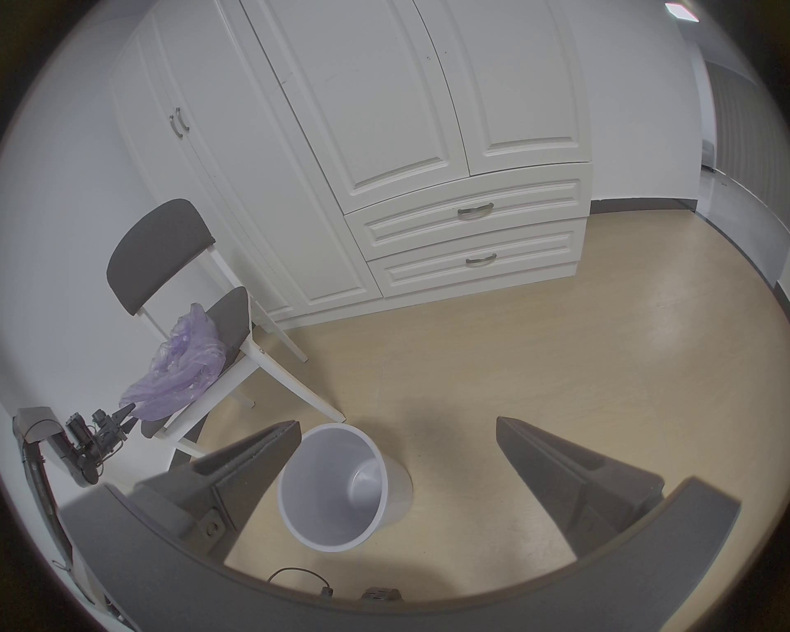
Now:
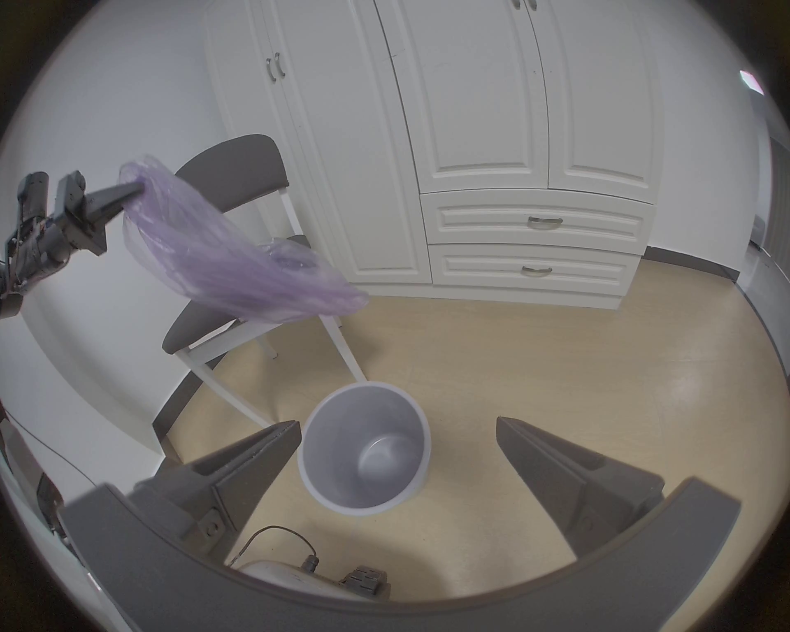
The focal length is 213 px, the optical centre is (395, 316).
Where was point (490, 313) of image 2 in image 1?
[446, 312]
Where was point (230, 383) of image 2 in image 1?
[219, 441]
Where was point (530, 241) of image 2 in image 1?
[466, 233]
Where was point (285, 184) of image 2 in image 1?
[212, 241]
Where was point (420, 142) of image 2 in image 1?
[329, 163]
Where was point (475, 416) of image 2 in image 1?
[448, 423]
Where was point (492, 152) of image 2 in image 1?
[403, 155]
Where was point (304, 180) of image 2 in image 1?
[233, 227]
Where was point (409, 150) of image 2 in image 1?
[321, 175]
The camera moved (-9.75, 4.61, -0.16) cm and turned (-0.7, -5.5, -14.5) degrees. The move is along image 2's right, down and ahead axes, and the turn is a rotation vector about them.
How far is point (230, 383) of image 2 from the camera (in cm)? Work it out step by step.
In image 1: (219, 441)
Lens distortion: too large to triangulate
Depth ≈ 79.1 cm
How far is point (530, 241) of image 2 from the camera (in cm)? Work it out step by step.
In image 1: (466, 233)
Lens distortion: too large to triangulate
Depth ≈ 60.4 cm
